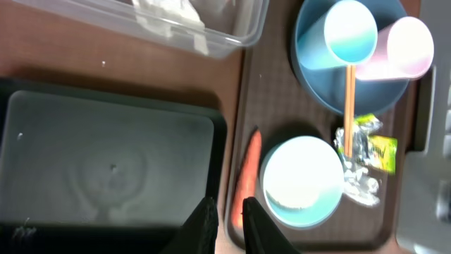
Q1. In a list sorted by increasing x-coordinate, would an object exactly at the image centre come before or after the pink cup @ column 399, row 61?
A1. before

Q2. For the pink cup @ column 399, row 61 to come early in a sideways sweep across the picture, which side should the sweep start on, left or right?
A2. right

